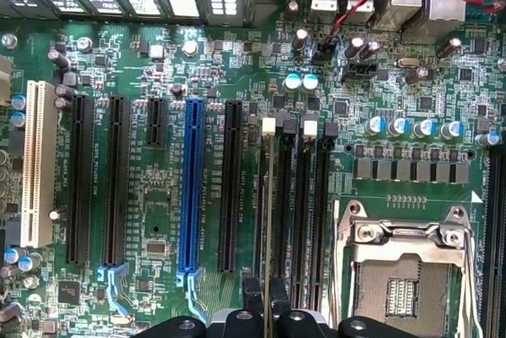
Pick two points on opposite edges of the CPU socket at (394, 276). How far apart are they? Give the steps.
True size ≈ 7.7 cm
Edges: (332, 273), (474, 280)
Apparent size = √((474 − 332)² + (280 − 273)²) = 142 px
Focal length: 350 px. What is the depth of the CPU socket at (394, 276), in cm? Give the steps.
Distance from the camera = focal length × true size / apparent size = 350 × 7.7 / 142 = 19.0 cm
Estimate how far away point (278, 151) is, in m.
0.187
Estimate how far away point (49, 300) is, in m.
0.194
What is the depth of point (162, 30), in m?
0.191
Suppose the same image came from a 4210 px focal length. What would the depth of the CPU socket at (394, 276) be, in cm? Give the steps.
Distance from the camera = focal length × true size / apparent size = 4210 × 7.7 / 142 = 228.3 cm
